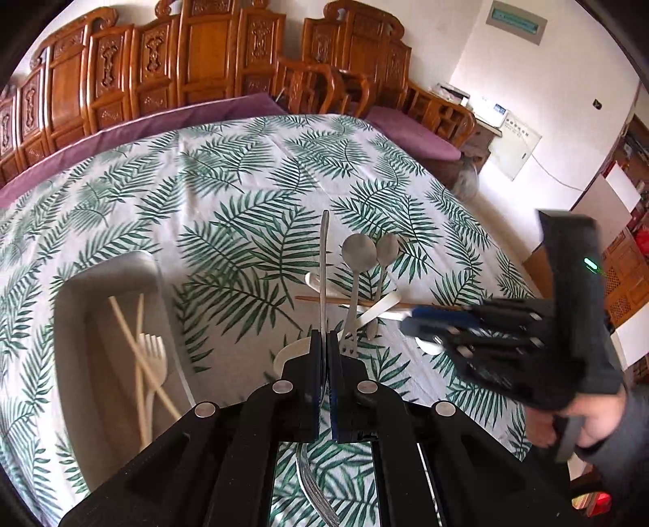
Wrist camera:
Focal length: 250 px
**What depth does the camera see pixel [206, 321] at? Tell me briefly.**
Approximately 21.2 cm.

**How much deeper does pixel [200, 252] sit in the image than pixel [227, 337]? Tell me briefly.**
Around 4.4 cm, I think.

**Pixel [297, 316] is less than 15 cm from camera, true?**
No

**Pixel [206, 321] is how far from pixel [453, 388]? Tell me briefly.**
I'd say 26.1 cm.

